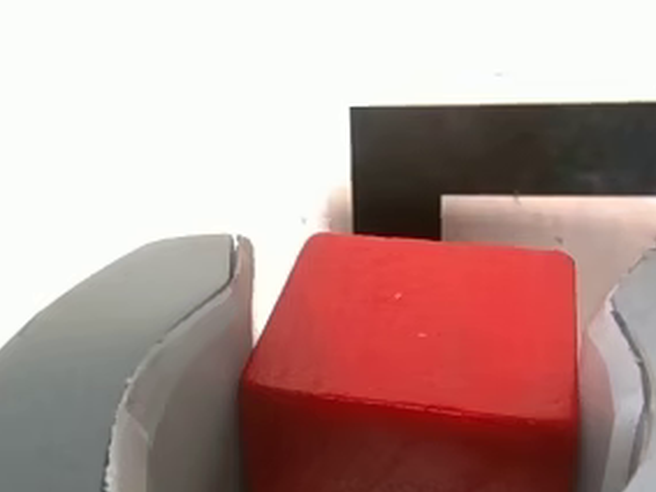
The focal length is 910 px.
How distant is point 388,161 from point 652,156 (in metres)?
0.049

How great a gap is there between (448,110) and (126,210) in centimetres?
7.2

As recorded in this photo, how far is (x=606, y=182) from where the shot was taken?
0.179m

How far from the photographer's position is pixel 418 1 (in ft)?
0.566

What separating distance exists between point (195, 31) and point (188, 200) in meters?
0.036

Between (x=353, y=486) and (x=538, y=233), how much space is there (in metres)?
0.089

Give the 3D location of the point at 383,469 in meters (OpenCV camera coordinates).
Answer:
(0.007, 0.027, 0.110)

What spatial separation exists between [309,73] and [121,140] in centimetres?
4.3

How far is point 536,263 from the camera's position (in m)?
0.134

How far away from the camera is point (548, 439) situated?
104 mm

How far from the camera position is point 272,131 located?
0.186m

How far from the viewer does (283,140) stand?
0.186 meters

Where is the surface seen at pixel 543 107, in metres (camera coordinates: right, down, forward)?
(0.040, -0.025, 0.176)

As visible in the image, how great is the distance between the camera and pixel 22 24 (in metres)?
0.186

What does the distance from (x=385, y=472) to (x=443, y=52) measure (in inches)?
3.63

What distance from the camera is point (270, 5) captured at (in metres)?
0.177

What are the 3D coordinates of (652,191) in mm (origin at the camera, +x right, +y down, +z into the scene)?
(61, -10, 179)

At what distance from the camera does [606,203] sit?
0.181 m
